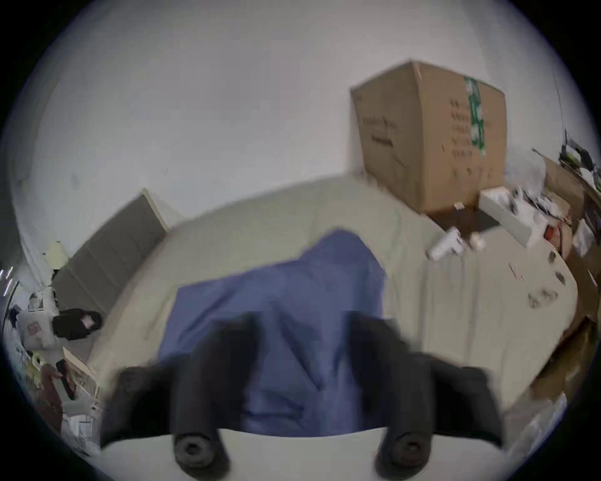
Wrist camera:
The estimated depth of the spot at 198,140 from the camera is eighty-six centimetres.
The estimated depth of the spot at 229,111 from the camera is seventy-eight centimetres.
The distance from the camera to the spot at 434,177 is forty-six centimetres.
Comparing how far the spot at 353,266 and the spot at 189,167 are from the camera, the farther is the spot at 189,167.
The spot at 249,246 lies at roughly sixty-six centimetres from the camera.
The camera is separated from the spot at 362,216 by sixty-three centimetres.
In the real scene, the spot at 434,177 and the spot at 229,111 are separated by one hundred five centimetres, point to point.
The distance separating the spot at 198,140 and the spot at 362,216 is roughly one hundred two centimetres.
